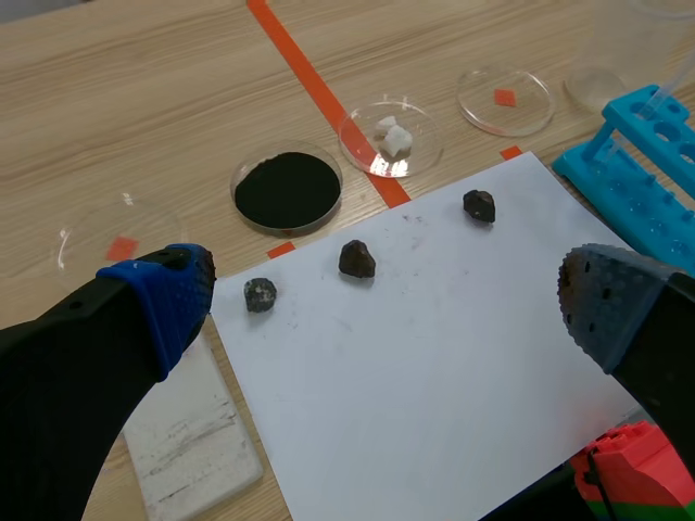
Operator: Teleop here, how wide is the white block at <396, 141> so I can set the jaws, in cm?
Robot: 2.2 centimeters
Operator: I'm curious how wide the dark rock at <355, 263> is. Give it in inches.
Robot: 0.9 inches
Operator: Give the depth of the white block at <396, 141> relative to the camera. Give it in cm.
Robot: 35.9 centimeters
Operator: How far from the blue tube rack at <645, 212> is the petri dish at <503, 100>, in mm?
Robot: 163 millimeters
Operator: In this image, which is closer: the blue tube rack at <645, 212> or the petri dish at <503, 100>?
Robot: The blue tube rack
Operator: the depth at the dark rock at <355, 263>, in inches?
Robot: 11.8 inches
